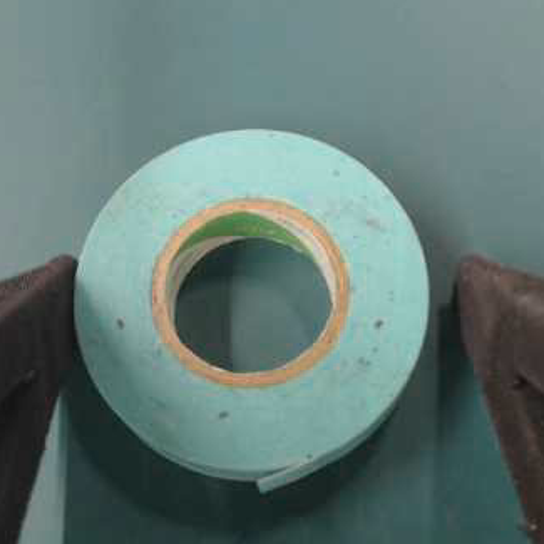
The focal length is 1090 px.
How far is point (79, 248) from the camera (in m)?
0.178
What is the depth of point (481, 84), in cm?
18.4
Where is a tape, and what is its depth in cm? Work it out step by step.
Location: (268, 427)
Edge pixels: (93, 225), (406, 381)
Size in the image = √((406 - 93)² + (381 - 225)²) = 350 px
Real size ≈ 5.3 cm
Depth = focal length · real size / size in the image = 1090 · 5.3 / 350 = 16.5 cm
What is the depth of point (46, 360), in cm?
14.7
